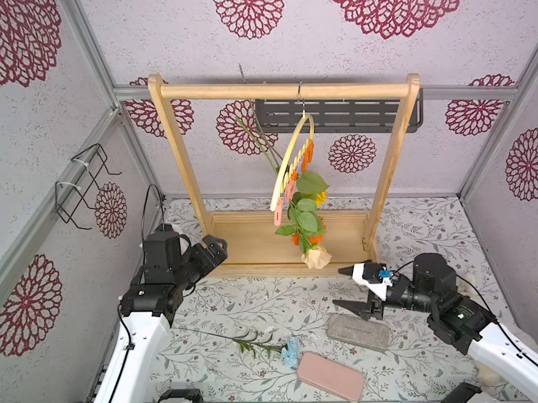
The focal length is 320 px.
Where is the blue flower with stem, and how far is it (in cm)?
(290, 347), 82.2 cm
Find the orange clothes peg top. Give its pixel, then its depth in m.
(310, 149), 0.958 m
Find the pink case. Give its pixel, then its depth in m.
(334, 378), 0.807 m
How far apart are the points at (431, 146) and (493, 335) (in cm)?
77.9
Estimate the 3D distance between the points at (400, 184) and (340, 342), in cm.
67.9
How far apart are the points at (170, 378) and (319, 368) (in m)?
0.383
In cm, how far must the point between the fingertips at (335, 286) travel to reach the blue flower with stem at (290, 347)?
25.2
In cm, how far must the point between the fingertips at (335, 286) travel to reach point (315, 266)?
14.7
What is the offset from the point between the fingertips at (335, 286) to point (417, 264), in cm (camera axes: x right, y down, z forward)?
13.1, -6.0, -11.8
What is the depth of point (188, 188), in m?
0.842
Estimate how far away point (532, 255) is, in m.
0.927
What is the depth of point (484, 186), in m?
1.160
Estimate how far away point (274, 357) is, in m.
0.856
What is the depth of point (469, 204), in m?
1.267
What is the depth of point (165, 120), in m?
0.681
